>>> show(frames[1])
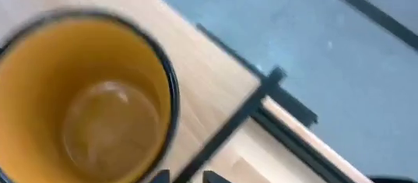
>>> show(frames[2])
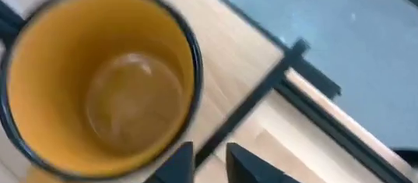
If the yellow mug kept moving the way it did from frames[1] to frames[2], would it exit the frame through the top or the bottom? The top
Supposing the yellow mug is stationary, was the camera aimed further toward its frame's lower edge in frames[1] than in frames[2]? No
